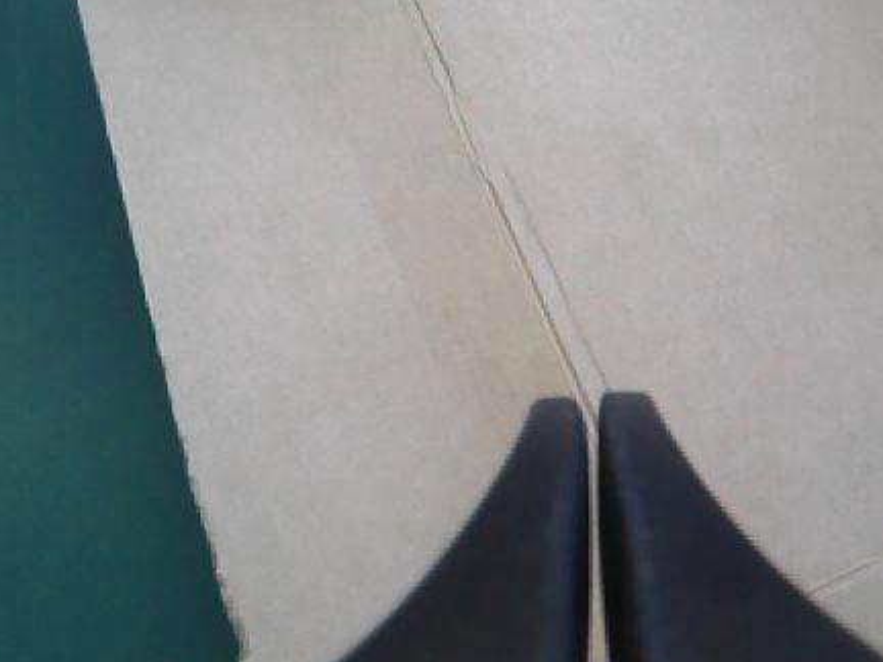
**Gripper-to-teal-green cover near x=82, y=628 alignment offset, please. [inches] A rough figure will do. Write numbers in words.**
Left: five inches, down: five inches.

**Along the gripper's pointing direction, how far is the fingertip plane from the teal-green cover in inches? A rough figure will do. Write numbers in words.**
Four inches.

